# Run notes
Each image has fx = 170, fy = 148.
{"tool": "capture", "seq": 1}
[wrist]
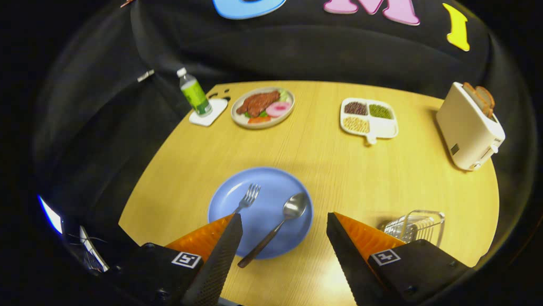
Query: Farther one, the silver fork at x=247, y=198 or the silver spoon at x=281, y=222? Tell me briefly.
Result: The silver fork is more distant.
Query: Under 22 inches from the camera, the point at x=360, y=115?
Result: yep
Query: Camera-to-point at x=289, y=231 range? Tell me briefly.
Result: I'd say 10.9 inches.
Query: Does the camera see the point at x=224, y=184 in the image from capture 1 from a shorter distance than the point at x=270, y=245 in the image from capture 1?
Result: nope
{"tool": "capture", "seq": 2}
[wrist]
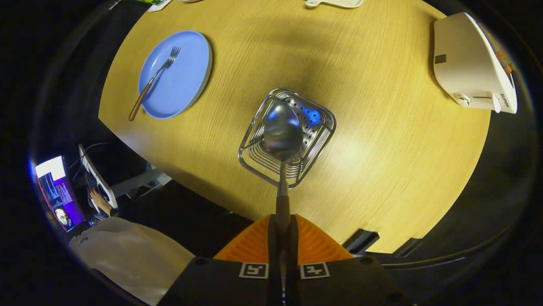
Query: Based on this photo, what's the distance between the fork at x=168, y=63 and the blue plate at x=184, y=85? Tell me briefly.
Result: About 3.4 inches, straight-line.
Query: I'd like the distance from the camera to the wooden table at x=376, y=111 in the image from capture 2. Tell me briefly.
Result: I'd estimate 8.7 inches.
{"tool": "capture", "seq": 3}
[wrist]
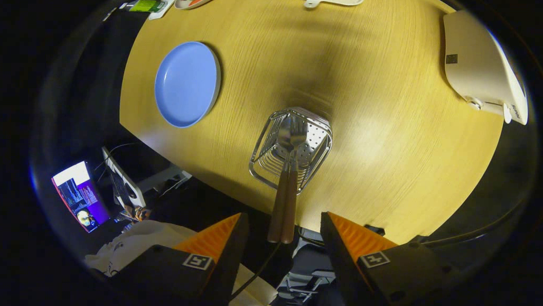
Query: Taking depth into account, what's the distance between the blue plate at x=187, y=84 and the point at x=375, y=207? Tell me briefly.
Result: Best guess: 19.1 inches.
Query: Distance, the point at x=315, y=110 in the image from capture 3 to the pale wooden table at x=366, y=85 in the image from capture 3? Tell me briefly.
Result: Roughly 3.7 inches.
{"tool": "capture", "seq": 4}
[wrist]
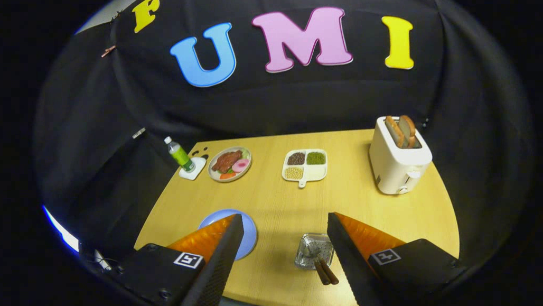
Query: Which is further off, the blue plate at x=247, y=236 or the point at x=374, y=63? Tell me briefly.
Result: Looks like the point at x=374, y=63.
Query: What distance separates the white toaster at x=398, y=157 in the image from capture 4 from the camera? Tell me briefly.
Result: That's 12.6 inches.
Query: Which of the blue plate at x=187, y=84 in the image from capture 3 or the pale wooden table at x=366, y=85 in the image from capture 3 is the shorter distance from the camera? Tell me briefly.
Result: The pale wooden table, by the look of it.
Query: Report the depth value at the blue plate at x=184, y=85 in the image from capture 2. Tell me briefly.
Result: That's 11.1 inches.
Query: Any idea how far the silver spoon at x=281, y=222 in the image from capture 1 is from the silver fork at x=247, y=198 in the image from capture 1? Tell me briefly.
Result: Close to 3.6 inches.
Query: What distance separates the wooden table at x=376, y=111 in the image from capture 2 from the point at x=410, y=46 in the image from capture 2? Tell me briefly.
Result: Just about 7.1 inches.
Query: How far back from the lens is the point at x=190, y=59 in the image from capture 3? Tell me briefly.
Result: 11.4 inches, roughly.
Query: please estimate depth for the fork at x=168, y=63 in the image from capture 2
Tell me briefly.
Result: 10.7 inches or so.
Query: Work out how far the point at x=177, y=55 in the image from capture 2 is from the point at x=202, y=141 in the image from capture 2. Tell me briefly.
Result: 8.6 inches
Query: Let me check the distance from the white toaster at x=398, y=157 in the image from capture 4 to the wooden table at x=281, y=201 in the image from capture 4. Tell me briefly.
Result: Roughly 14.4 inches in a straight line.
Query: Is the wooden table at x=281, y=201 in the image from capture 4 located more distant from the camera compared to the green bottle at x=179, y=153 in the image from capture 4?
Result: nope
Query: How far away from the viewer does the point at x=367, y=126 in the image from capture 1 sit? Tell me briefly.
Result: 15.2 inches or so.
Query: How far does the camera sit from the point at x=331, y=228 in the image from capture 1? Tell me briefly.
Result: That's 4.9 inches.
